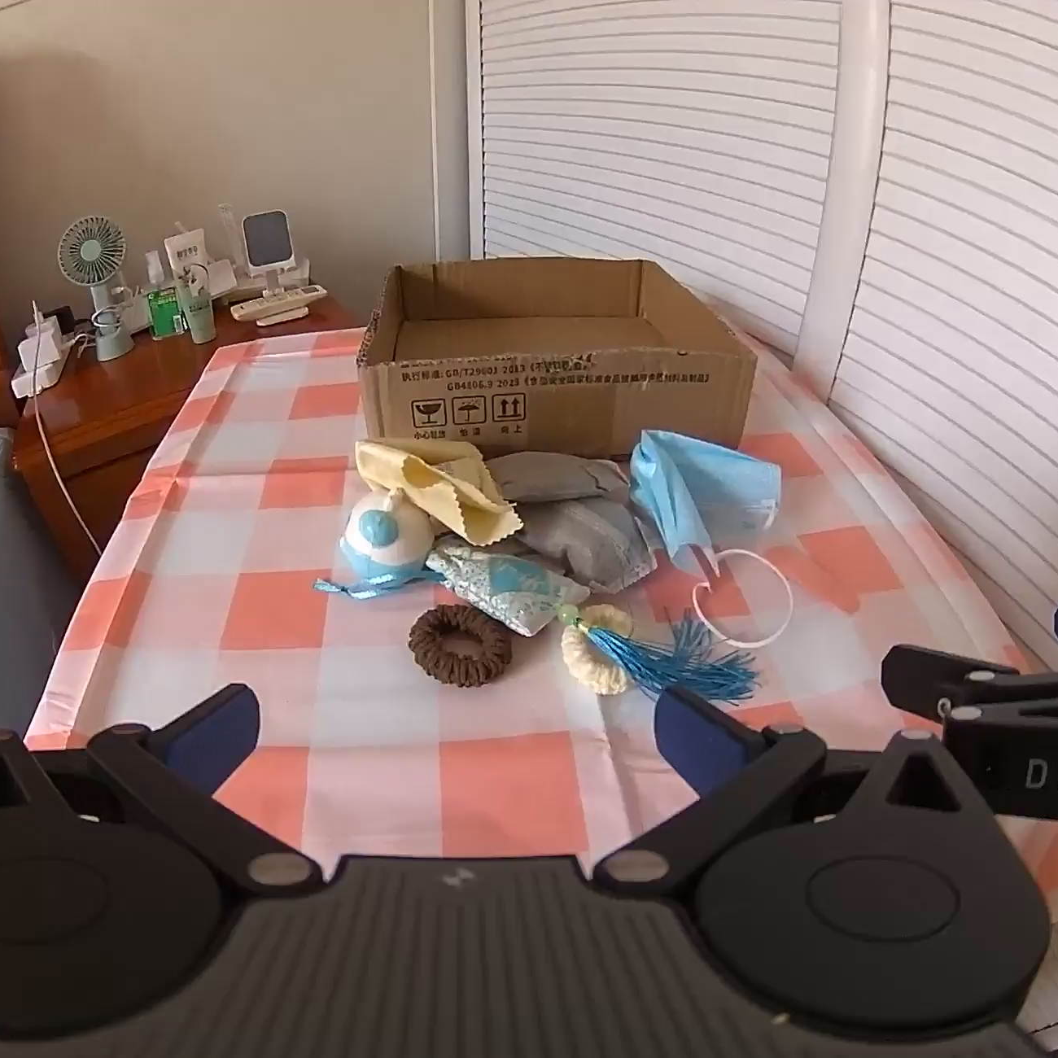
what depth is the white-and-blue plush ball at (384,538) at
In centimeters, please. Estimated at 29.1 cm.
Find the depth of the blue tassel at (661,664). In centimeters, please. About 25.9 cm from the camera.
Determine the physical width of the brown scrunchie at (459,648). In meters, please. Best guess: 0.049 m.
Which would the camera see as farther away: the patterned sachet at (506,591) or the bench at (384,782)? The patterned sachet is the more distant one.
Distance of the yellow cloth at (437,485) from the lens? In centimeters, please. 29.5 cm.
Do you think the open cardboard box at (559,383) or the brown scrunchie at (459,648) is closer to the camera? Pretty sure it's the brown scrunchie.
